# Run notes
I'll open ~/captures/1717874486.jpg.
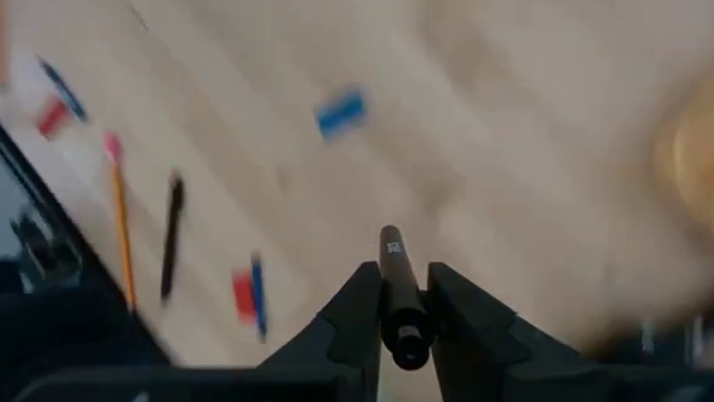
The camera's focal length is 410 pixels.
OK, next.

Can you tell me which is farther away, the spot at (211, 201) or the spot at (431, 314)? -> the spot at (211, 201)
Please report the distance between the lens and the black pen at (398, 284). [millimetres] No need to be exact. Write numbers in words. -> ninety-five millimetres
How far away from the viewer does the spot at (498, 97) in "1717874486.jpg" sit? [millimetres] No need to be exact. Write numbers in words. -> three hundred forty-six millimetres
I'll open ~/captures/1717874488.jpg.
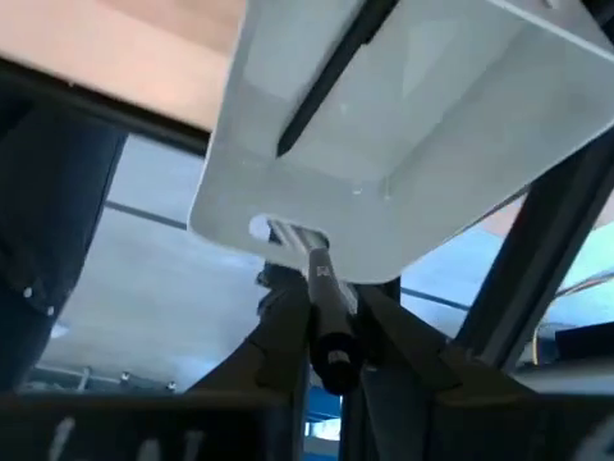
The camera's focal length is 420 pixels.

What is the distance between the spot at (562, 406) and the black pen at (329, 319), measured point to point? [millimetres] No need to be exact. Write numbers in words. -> fifty-three millimetres
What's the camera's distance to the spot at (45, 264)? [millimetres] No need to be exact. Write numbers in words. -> six hundred twenty-one millimetres
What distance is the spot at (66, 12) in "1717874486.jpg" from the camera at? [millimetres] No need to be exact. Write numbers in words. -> four hundred seventy-six millimetres
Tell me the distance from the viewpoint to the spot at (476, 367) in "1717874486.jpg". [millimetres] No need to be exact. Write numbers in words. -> seventy-four millimetres
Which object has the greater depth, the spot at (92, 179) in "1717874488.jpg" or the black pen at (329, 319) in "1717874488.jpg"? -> the spot at (92, 179) in "1717874488.jpg"
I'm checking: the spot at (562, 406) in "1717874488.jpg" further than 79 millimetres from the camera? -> no
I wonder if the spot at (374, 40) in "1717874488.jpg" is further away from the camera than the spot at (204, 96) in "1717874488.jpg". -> no
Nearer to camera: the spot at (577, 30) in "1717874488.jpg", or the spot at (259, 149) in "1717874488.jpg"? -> the spot at (577, 30) in "1717874488.jpg"
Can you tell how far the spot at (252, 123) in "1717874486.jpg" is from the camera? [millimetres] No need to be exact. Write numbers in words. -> four hundred seventeen millimetres
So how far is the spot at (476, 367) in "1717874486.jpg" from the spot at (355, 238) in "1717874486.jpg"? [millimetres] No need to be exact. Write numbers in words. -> three hundred twenty-one millimetres
